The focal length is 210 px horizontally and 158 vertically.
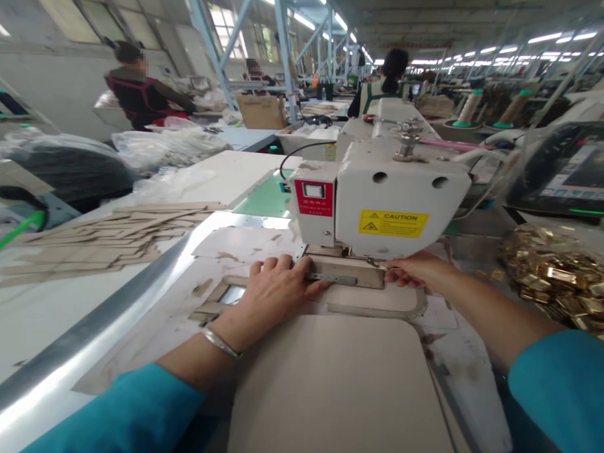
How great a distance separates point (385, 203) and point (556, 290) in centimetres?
37.3

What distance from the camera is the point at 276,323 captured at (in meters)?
0.253

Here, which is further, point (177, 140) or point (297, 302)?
point (177, 140)

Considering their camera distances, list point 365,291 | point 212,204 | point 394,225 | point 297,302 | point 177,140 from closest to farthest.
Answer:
point 394,225 < point 297,302 < point 365,291 < point 212,204 < point 177,140

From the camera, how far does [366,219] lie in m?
0.197

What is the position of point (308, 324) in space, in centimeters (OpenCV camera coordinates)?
(1.0, 16.8, 26.3)

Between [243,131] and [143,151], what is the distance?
95.4cm

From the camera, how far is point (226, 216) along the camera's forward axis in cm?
54.8

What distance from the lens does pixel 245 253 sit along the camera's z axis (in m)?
0.418

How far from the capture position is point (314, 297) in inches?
12.29

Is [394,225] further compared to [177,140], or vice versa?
[177,140]

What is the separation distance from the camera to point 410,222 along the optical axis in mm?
184

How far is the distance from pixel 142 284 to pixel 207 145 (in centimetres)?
92.8

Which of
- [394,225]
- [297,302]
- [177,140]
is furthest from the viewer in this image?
[177,140]

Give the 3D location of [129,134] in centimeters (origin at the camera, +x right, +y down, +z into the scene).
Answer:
(-77.7, -56.7, 110.6)

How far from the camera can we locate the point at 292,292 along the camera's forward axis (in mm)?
280

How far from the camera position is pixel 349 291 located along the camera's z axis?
0.317 m

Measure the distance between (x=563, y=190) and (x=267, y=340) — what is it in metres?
0.458

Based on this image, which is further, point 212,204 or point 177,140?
point 177,140

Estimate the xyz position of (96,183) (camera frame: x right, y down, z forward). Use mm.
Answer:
(-648, -184, 786)

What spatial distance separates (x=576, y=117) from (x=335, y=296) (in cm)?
68.5

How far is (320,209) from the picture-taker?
0.210m

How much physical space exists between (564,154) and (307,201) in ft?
0.999
